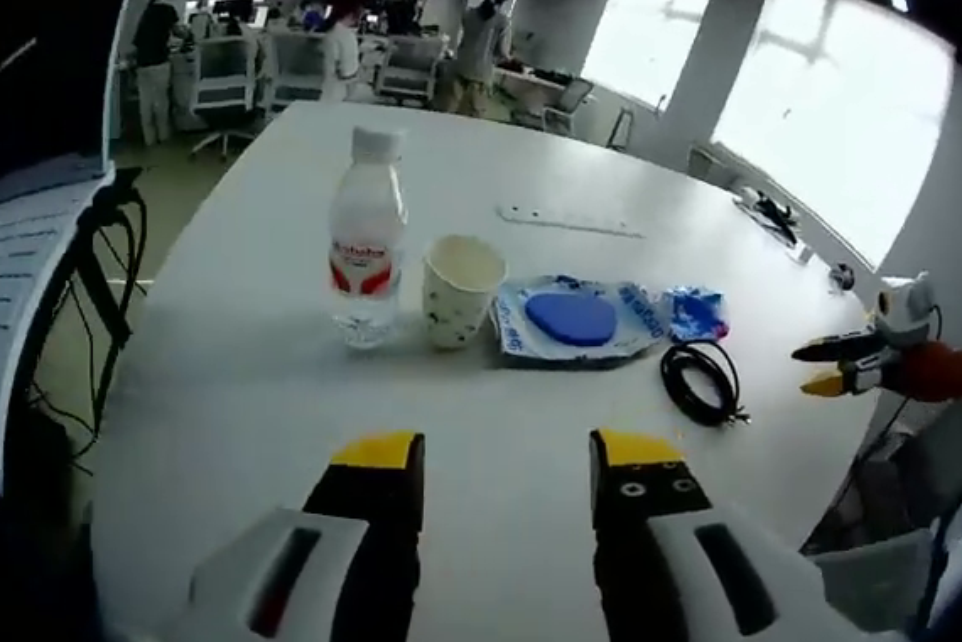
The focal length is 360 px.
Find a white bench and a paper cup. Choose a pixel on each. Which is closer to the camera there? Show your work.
White bench: pixel (262, 382), depth ≈ 21.7 cm
Paper cup: pixel (461, 289), depth ≈ 25.0 cm
Comparison: 21.7 < 25.0
Closer: white bench
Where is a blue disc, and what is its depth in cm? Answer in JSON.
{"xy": [572, 321], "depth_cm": 36.3}
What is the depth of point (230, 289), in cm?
26.7
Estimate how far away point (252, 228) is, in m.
0.343
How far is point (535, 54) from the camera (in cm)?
490.9
